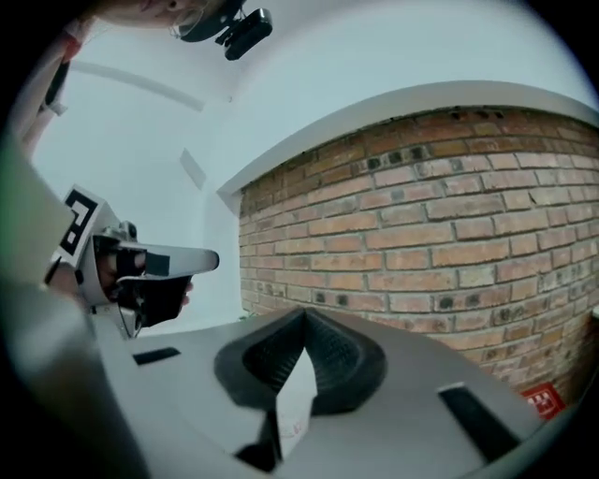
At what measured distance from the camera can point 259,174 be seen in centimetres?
60.7

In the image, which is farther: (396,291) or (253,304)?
(253,304)

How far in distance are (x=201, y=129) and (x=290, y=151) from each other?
2.552ft

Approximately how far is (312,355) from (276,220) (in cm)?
55.6

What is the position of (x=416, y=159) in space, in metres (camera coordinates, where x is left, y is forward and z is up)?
(-0.321, 0.310, 0.222)

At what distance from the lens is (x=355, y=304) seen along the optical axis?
1.250 ft

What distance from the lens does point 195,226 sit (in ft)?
2.209

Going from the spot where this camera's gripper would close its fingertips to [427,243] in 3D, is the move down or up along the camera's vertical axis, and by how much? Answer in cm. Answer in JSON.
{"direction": "up", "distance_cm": 3.6}

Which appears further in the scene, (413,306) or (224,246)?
(224,246)

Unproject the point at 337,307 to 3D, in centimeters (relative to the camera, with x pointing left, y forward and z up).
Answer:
(-10.7, 41.2, -22.1)

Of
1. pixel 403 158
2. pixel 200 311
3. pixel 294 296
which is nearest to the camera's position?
pixel 403 158

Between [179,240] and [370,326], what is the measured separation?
91.4 centimetres

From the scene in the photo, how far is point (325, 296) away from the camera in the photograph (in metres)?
0.439

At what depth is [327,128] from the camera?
36.9cm

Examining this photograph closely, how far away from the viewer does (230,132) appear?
64.1cm

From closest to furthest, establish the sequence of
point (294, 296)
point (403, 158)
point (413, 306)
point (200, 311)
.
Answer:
point (413, 306), point (403, 158), point (294, 296), point (200, 311)

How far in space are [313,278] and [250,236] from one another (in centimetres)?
41.7

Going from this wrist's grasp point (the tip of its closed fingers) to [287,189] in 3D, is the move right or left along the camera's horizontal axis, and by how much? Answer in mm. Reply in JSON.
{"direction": "left", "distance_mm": 60}

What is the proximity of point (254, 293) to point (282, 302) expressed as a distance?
0.643ft

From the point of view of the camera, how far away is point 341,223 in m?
0.434

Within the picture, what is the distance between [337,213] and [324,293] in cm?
26.3

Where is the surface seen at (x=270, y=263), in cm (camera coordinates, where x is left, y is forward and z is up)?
(14.7, 60.6, -11.5)

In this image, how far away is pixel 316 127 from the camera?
36.3 cm

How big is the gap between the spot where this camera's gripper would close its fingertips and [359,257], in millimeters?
331

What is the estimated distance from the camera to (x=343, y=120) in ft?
1.091

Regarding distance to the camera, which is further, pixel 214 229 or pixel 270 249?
pixel 214 229

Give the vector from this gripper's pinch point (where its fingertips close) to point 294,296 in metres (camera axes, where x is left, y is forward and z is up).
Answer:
(0.028, 0.405, -0.171)
